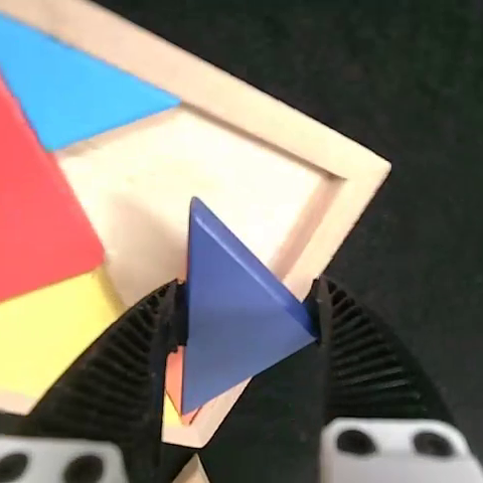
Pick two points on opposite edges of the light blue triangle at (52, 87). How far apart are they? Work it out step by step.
Physical size ~ 2.1 cm
Endpoints: (33, 128), (72, 48)
Size in the image = sqrt((72 - 33)**2 + (128 - 48)**2) = 89 px
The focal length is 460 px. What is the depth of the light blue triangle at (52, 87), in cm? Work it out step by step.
Depth = focal length * physical size / size in the image = 460 * 2.1 / 89 = 10.9 cm
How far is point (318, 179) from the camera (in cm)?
14.0
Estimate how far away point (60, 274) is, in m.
0.132
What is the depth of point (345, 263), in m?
0.161
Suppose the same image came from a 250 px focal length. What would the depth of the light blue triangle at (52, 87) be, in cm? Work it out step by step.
Depth = focal length * physical size / size in the image = 250 * 2.1 / 89 = 5.9 cm
